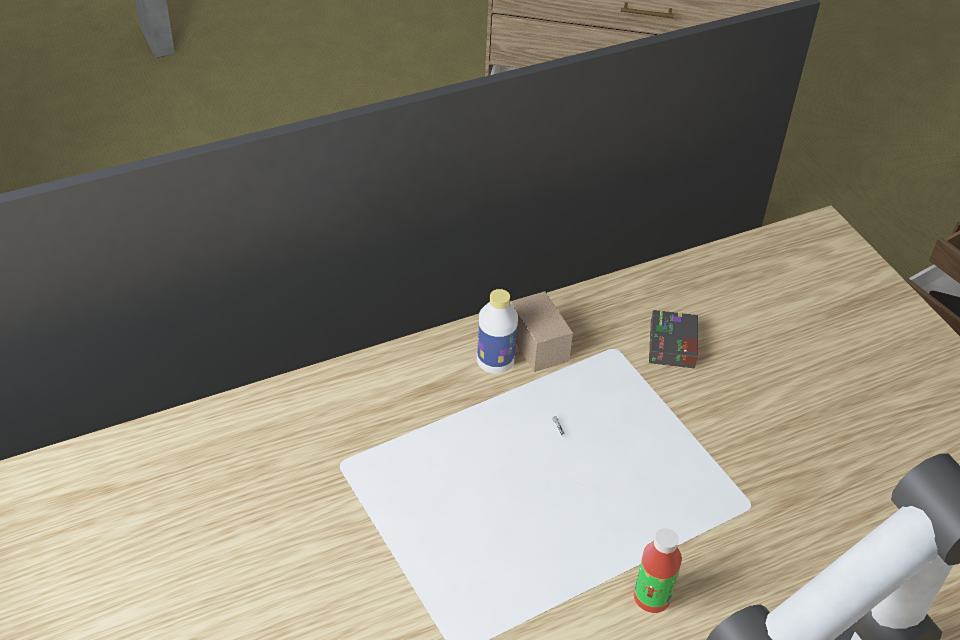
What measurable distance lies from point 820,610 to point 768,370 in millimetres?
686

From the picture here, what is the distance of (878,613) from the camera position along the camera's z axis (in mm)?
1556

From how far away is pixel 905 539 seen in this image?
139.6 centimetres

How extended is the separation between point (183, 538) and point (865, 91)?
10.159 ft

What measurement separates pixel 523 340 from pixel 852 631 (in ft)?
2.181

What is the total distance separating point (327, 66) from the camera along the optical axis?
413.9cm

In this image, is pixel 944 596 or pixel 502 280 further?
pixel 502 280

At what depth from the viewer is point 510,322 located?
1.942 metres

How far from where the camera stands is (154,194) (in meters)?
1.871

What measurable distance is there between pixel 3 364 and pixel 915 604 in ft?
4.477

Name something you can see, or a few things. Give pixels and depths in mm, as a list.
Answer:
- bottle (497, 333): 1943 mm

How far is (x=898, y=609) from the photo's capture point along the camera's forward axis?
1523 mm

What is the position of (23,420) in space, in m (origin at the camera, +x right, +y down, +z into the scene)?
(-0.743, 0.164, 2.064)

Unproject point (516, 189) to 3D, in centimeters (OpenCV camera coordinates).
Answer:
(6.3, -22.6, 219.7)

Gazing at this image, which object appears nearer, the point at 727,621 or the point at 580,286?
the point at 727,621

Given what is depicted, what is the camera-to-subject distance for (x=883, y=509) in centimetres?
185.2

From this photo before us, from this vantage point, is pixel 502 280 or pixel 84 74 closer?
pixel 502 280

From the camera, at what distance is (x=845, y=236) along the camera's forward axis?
2269mm
